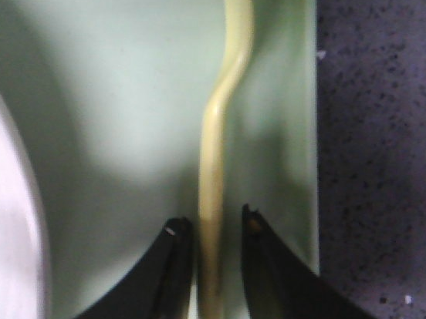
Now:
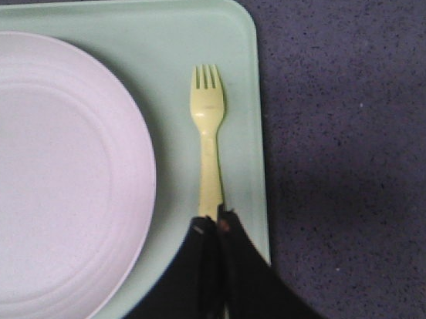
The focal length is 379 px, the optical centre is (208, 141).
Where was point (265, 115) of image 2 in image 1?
[320, 55]
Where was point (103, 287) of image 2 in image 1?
out of view
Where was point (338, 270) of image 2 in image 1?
out of view
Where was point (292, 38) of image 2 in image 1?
out of view
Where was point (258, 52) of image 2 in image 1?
out of view
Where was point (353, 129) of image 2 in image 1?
out of view
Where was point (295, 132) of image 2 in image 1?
[389, 95]
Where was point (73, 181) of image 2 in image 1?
out of view
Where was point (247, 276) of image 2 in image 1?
on the gripper
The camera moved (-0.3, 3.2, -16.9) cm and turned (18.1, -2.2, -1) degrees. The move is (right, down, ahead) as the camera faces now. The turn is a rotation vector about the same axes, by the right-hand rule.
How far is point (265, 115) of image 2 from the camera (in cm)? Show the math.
Match in image 1: (320, 55)
Lens distortion: small
Corrected for the turn = (320, 55) rotated by (-18.1, 2.2, 1) degrees = (334, 178)
Parallax in x = 334 - 265 = 69 px
Pixels from centre = 334 - 208 = 126 px
Depth = (focal length * move right - pixels from centre * move ahead) / parallax = (379 * (-0.3) - 126 * (-16.9)) / 69 = (-113.7 - (-2129.4)) / 69 = 2015.7 / 69 = 29.2 cm
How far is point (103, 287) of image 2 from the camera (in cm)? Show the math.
Match in image 1: out of view, so can't triangulate
Depth ~ 25.7 cm
